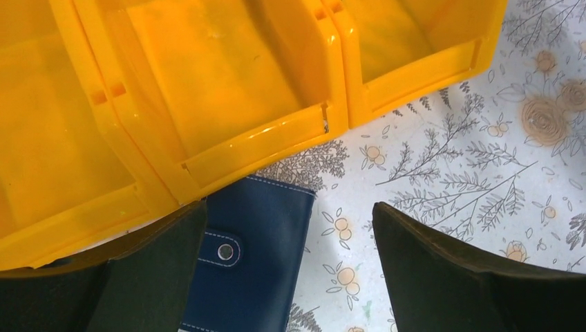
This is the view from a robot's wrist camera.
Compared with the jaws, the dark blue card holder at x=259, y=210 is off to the left.
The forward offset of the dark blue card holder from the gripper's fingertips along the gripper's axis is 1 inch.
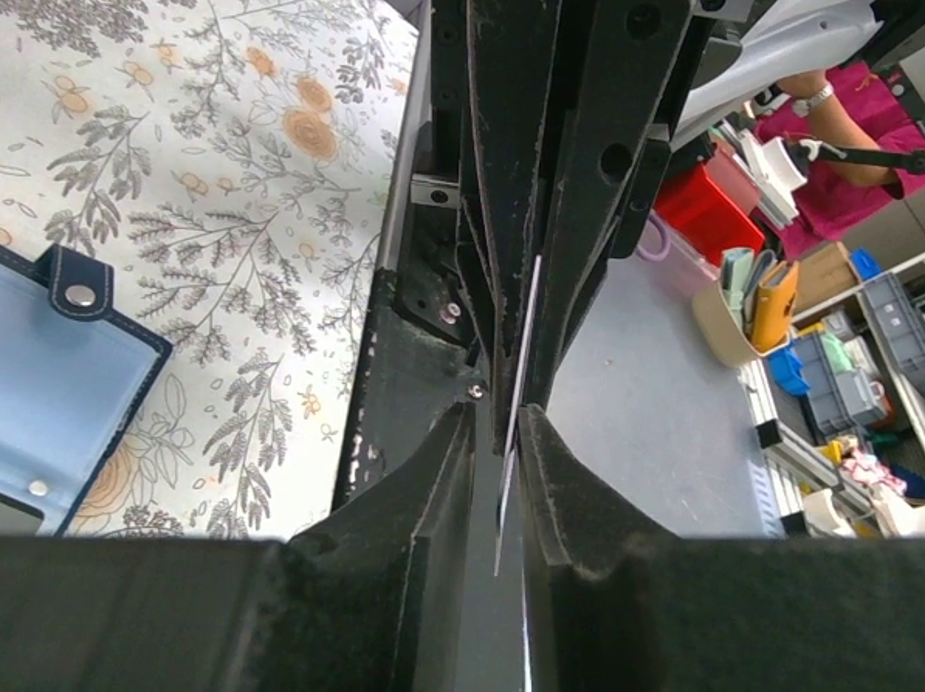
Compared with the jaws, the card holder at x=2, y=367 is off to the left.
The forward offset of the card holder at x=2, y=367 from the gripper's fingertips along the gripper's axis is 2 inches.
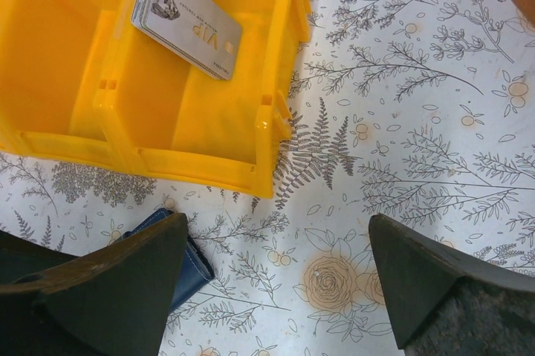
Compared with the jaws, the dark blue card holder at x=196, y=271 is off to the left.
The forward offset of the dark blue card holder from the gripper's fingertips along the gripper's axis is 1 inch.
